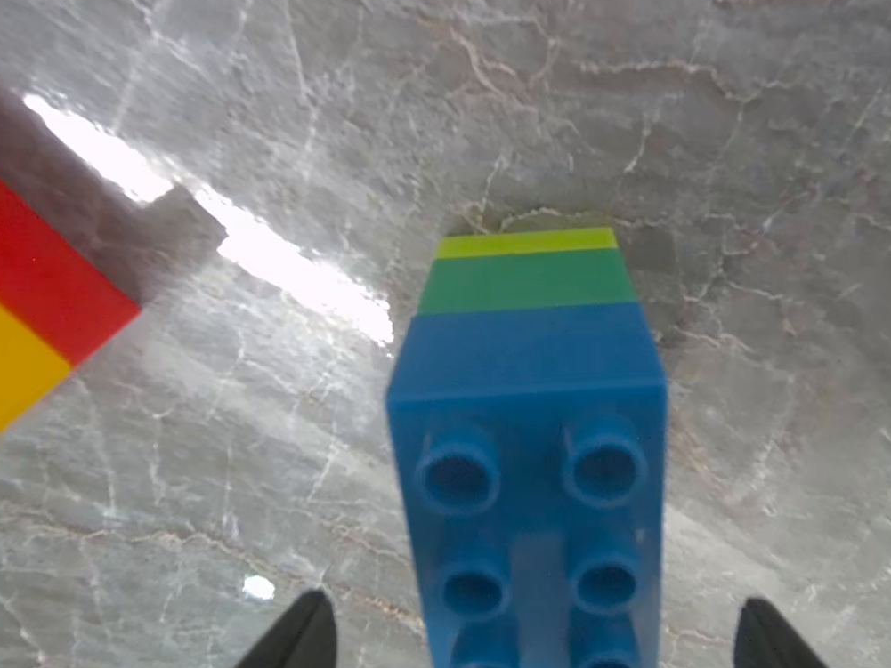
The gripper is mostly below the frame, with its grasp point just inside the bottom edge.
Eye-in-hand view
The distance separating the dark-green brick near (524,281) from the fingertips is 5.2 centimetres.
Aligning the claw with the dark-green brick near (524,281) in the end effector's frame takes 0.1 centimetres left and 4.9 centimetres up.
